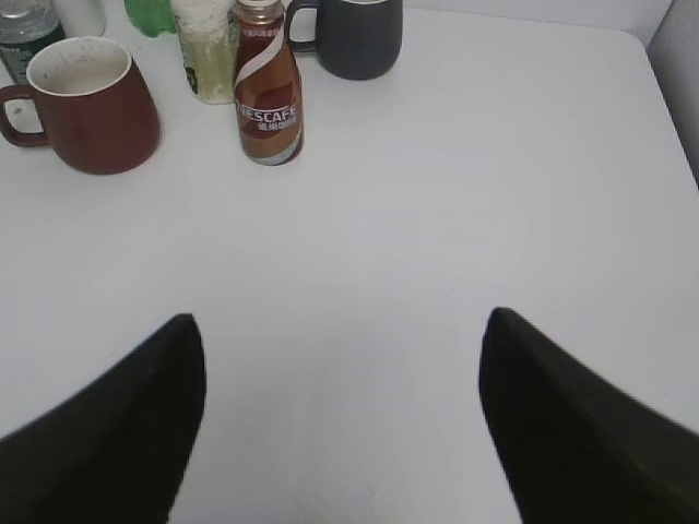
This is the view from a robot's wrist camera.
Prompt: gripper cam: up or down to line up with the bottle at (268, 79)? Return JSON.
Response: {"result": "up"}

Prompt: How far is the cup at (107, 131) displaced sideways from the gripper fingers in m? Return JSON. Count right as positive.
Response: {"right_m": -0.180}

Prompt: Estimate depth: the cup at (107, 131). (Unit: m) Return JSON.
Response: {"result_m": 0.420}

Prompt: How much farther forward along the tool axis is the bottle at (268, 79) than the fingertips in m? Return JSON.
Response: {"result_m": 0.322}

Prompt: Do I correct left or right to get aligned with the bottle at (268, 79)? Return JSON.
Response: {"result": "left"}

